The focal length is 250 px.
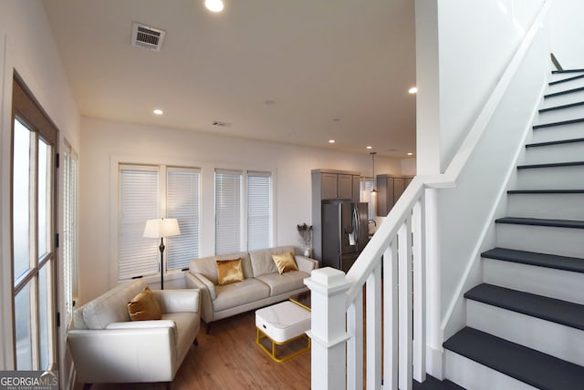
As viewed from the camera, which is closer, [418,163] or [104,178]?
[418,163]

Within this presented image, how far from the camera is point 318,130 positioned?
13.6ft

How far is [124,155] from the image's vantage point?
359cm

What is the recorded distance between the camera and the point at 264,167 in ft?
15.9

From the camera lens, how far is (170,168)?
12.9 feet

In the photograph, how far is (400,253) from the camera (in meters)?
1.11

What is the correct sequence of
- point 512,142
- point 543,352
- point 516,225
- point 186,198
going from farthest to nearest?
point 186,198
point 512,142
point 516,225
point 543,352

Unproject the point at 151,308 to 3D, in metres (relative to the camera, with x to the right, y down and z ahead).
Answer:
(-1.43, 1.15, 2.53)

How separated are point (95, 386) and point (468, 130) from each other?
370 centimetres

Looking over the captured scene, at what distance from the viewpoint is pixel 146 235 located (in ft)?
11.0

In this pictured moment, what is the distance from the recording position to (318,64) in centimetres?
206

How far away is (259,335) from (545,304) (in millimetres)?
2699

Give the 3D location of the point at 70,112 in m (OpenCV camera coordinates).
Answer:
(-2.23, -0.83, 2.52)

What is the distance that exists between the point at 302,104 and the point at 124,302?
2.82 metres

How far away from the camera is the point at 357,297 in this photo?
0.93 meters

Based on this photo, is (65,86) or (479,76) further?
(65,86)

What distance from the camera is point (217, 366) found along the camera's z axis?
8.55 ft

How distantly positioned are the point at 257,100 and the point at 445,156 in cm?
213

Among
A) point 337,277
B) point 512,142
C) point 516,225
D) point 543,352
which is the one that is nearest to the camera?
point 337,277

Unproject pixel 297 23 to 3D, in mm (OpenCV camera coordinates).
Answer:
(32, -1086, 1580)

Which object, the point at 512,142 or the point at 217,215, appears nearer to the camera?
the point at 512,142

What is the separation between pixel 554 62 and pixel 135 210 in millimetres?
5550

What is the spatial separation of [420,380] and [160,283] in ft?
12.2
